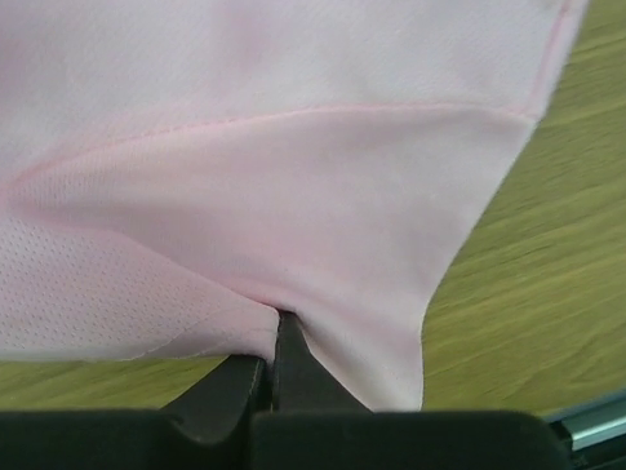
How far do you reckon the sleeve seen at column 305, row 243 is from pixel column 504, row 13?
roughly 3.2 in
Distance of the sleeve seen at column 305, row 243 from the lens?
5.9 in.
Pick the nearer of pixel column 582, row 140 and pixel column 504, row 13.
Pixel column 504, row 13, I think.
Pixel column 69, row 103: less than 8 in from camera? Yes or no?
yes
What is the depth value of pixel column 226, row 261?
Maybe 5.6 in.
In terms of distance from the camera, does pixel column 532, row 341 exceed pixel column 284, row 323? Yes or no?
yes
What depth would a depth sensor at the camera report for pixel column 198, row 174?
It's roughly 5.2 in from the lens.
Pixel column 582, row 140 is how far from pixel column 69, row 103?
About 5.8 in apart.
